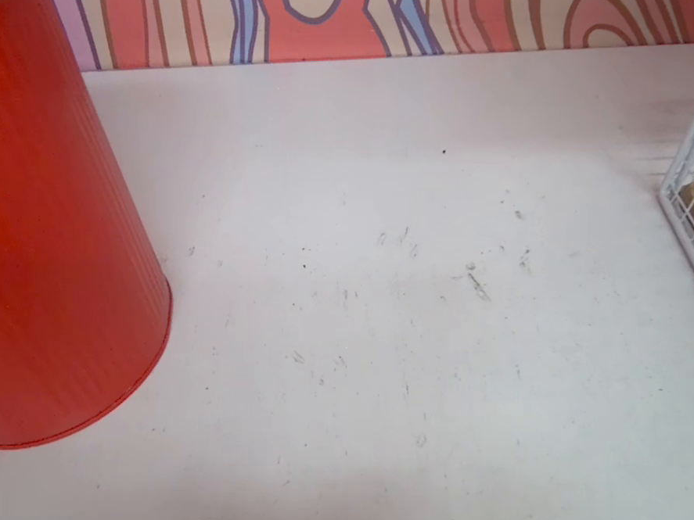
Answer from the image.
- delta depth pixel (239,208) vs pixel (25,169)?
- 14.0 cm
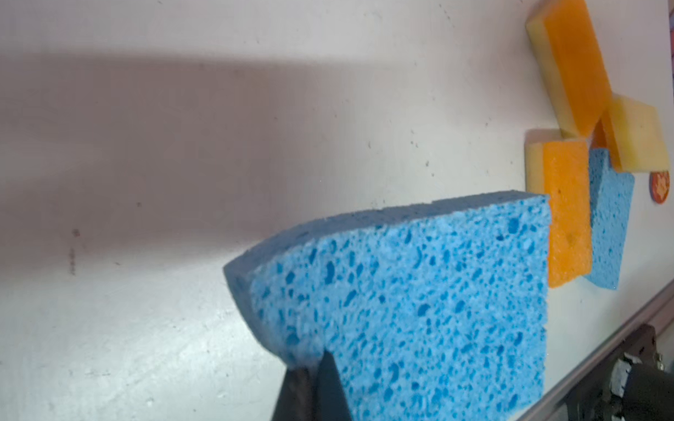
- delta depth pixel (532,149) vs pixel (91,334)?
- 17.6 cm
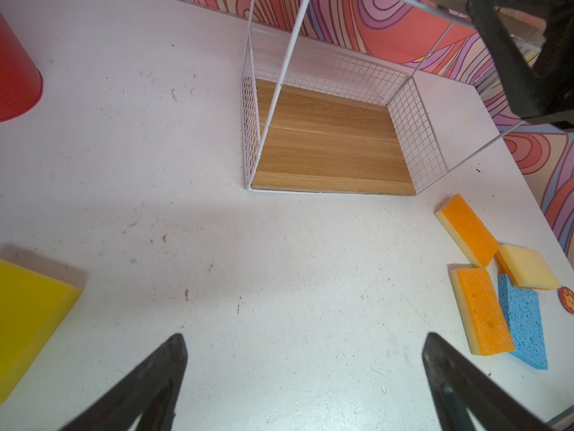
- delta depth pixel (125,42) vs pixel (431,371)?
- 28.1 cm
